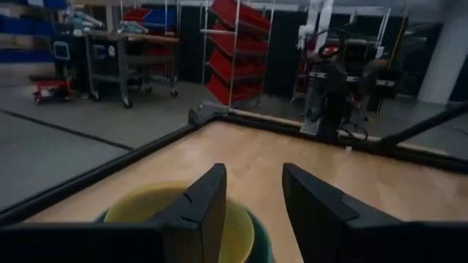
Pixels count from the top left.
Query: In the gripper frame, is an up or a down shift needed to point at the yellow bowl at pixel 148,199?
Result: down
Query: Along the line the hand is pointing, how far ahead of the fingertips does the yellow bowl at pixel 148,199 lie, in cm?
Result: around 9.5 cm
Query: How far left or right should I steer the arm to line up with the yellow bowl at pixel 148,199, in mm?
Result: left by 94 mm
